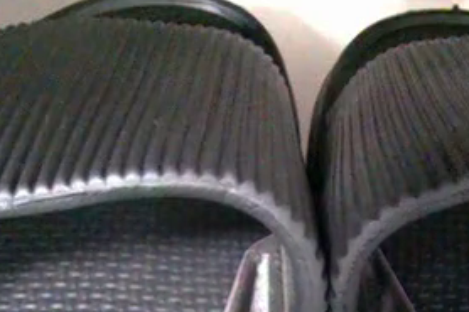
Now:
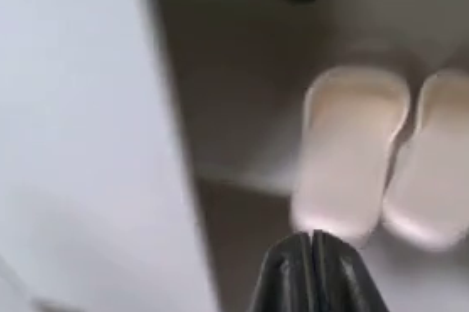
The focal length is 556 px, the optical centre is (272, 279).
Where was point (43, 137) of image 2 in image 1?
out of view
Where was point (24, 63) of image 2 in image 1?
out of view
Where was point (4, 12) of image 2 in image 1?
out of view
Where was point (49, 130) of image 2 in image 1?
out of view
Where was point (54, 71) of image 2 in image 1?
out of view
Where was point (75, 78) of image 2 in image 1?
out of view
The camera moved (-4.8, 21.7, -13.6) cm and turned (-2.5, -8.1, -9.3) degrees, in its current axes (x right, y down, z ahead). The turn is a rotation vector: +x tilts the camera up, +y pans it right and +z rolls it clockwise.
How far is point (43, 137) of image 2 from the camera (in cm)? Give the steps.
Match in image 1: out of view, so can't triangulate
Depth ≈ 39.7 cm
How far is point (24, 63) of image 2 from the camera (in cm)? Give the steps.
Match in image 1: out of view, so can't triangulate
Depth ≈ 34.0 cm
